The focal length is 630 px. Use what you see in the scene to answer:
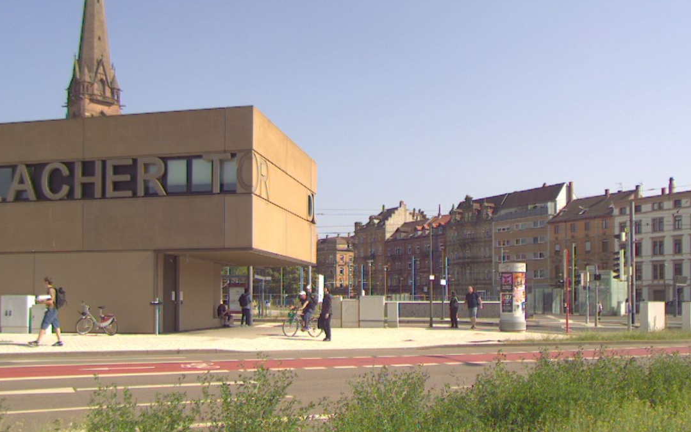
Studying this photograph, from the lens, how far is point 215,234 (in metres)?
21.4

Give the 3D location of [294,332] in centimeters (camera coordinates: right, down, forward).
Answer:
(-185, 403, 2242)

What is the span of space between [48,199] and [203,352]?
1141cm

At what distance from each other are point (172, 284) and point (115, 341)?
6.75 m

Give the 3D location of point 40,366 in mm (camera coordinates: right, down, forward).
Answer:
(-5662, 2674, 11326)

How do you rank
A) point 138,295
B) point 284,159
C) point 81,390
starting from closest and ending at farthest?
point 81,390 < point 138,295 < point 284,159

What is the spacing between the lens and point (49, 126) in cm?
2305

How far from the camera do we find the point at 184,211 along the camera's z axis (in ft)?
70.9

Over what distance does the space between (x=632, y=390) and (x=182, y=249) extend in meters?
17.7

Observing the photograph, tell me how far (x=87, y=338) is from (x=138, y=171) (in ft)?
21.7

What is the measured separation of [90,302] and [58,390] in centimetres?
1403

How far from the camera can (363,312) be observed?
2889cm

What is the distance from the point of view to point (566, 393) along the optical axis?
5.74 m

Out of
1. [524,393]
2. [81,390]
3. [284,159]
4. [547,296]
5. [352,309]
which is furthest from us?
[547,296]

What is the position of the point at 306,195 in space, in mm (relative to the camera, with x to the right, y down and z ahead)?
(-1880, -864, 29505)

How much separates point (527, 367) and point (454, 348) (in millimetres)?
10142

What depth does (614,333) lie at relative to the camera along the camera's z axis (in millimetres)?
21573

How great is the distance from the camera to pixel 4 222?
23014 mm

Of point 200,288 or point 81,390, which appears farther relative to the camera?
point 200,288

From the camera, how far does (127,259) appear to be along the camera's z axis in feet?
71.9

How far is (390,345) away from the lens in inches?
710

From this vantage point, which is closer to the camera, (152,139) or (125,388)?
(125,388)

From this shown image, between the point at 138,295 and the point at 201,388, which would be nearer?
the point at 201,388
